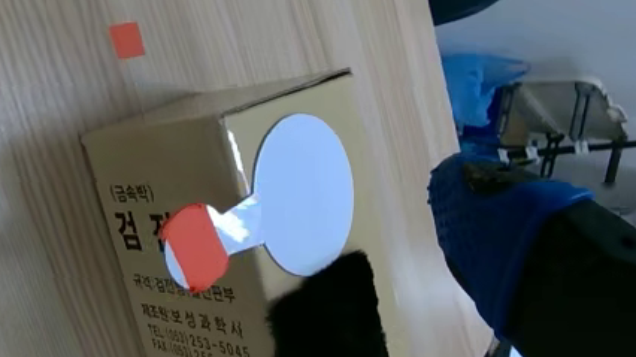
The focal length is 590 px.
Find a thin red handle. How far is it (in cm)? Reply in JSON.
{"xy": [190, 242], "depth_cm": 20.6}
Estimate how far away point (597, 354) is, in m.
0.075
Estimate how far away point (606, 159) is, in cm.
207.4
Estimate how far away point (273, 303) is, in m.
0.236
